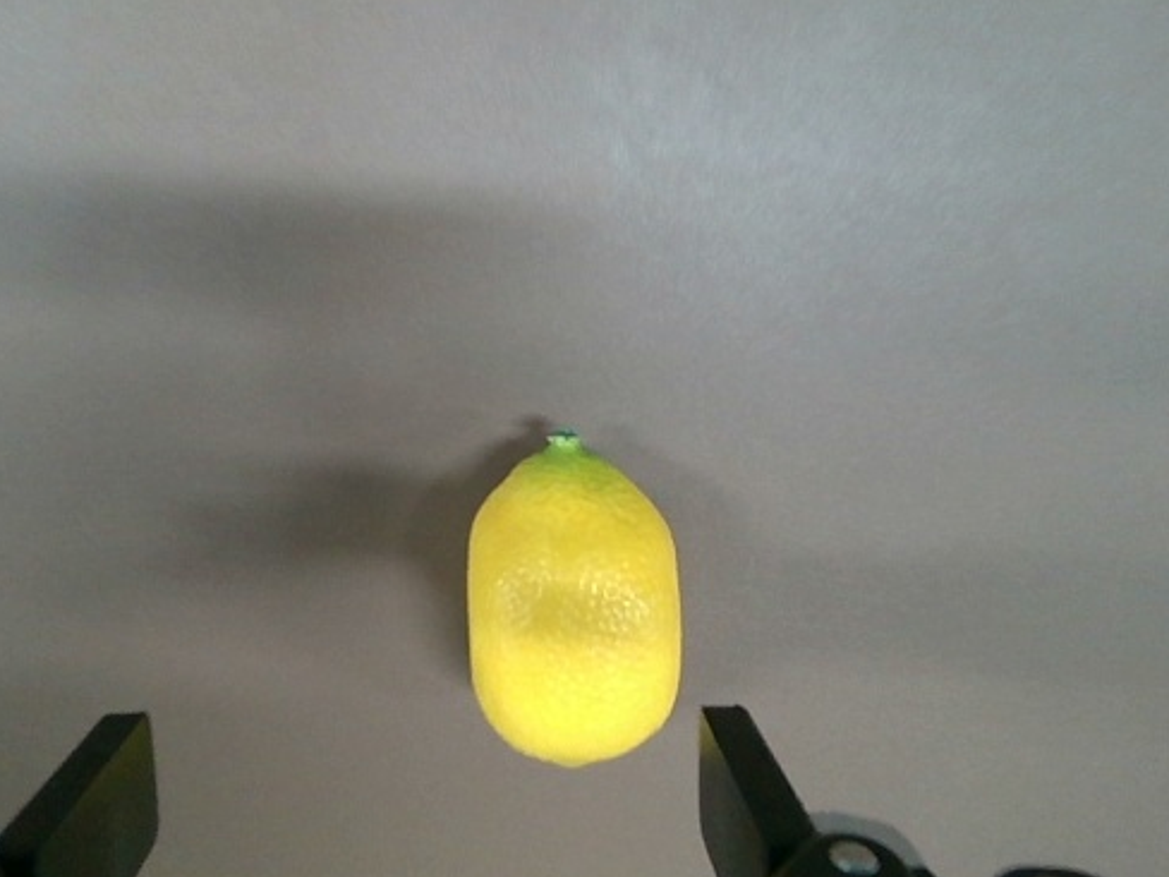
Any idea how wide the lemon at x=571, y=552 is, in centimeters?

It's about 5.4 centimeters across.

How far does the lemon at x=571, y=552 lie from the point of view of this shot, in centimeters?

That's 23.1 centimeters.

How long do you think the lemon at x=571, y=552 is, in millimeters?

It's about 89 millimeters long.

